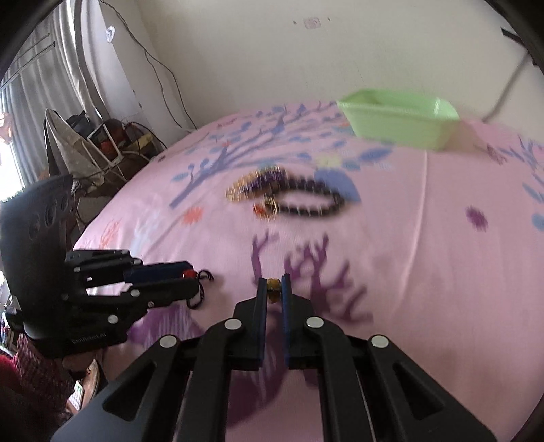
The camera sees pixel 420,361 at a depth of 0.077 metres.
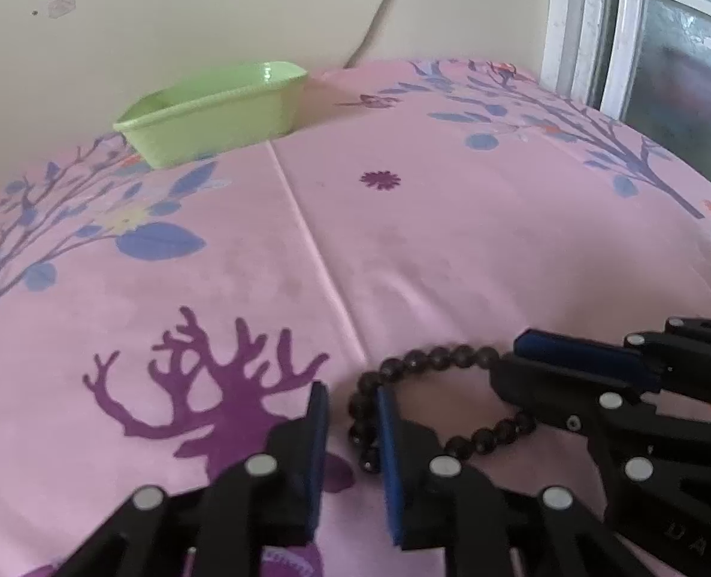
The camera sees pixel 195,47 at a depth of 0.357 metres.
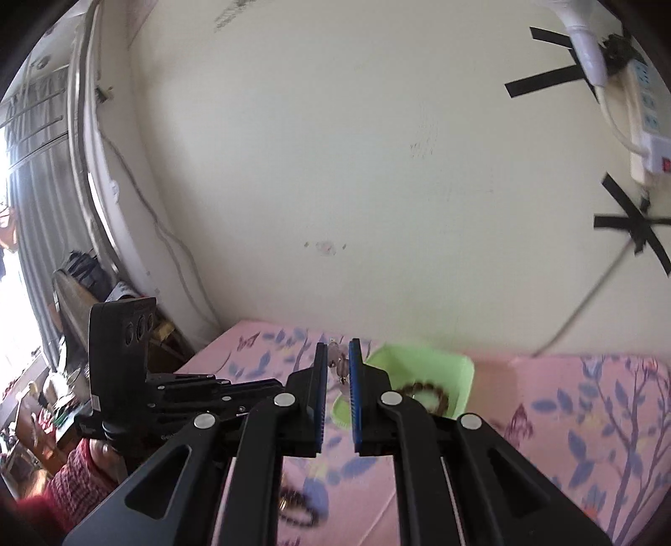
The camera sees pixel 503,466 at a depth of 0.045 metres.
